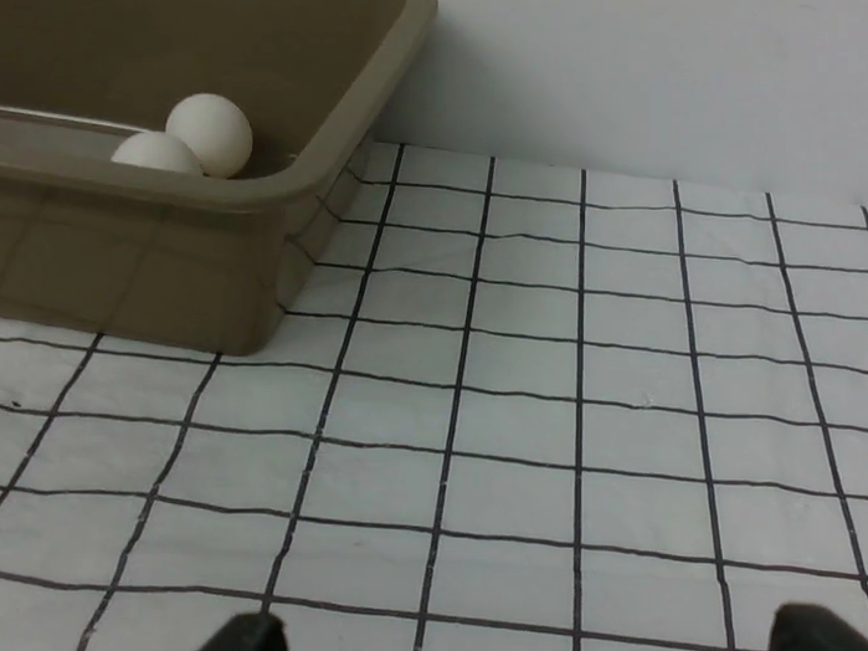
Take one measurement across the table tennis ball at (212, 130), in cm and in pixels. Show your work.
True size ≈ 4.0 cm
Endpoints: (185, 100), (244, 165)
Size in the image = sqrt((244 - 185)^2 + (165 - 100)^2) = 88 px
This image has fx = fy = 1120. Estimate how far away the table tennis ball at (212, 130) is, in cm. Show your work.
Depth = focal length * true size / size in the image = 1120 * 4.0 / 88 = 50.9 cm
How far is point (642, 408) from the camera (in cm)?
44.3
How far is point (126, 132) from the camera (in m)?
0.581
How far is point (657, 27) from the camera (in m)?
0.548
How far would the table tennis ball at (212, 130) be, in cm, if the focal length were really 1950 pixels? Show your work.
Depth = focal length * true size / size in the image = 1950 * 4.0 / 88 = 88.6 cm
